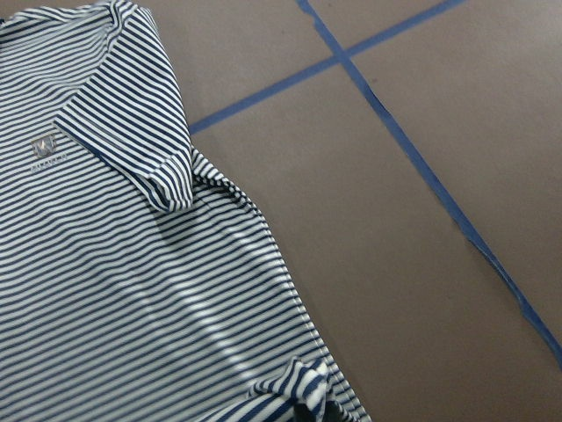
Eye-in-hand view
Q1. Work out how far the spot at (253, 374) is from the camera's viewpoint.
A) 432 millimeters
B) 117 millimeters
C) 181 millimeters
D) 279 millimeters
A1. D

Q2. Tell me the distance from the viewpoint to the spot at (331, 276).
A) 69 millimeters
B) 651 millimeters
C) 146 millimeters
D) 308 millimeters
A2. D

Q3. I'd like the distance from the camera to the spot at (22, 331).
A) 463 millimeters
B) 300 millimeters
A3. B

Q4. Find the depth of the spot at (529, 84).
A) 356 millimeters
B) 216 millimeters
C) 131 millimeters
A4. A

Q5. depth of the spot at (111, 229)
A) 33 millimeters
B) 151 millimeters
C) 71 millimeters
D) 322 millimeters
A5. D

